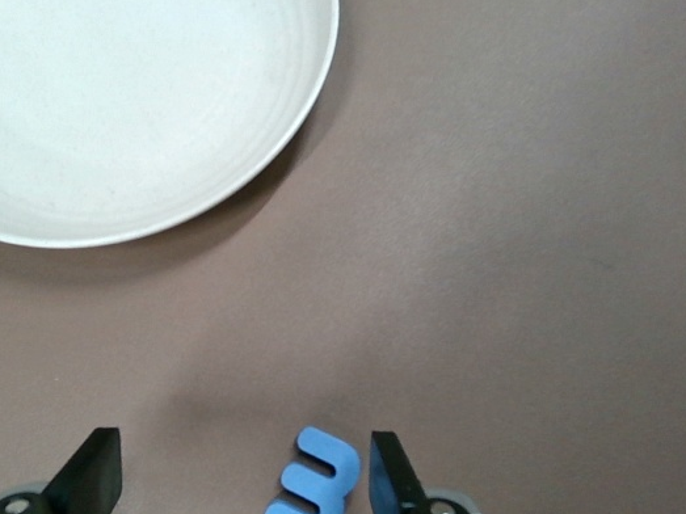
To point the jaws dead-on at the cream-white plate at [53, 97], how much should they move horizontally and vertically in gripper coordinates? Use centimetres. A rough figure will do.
left by 9 cm / up by 13 cm
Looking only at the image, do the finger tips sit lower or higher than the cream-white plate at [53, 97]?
lower
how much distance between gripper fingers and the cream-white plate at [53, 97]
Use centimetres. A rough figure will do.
17 cm
